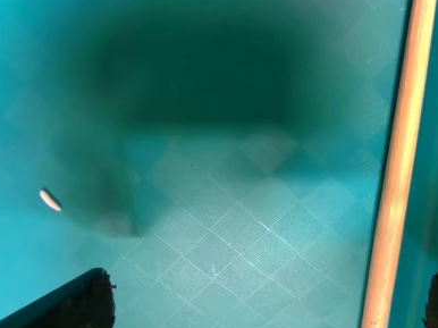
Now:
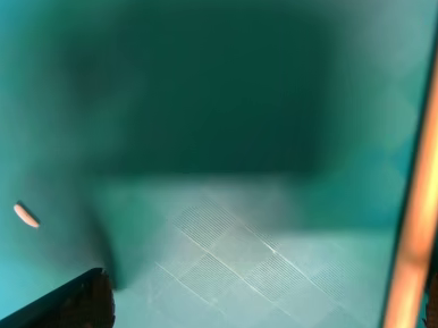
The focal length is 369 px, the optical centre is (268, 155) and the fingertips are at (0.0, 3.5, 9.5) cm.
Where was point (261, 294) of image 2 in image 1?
[257, 268]
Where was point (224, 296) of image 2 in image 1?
[224, 271]
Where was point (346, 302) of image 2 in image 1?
[332, 275]
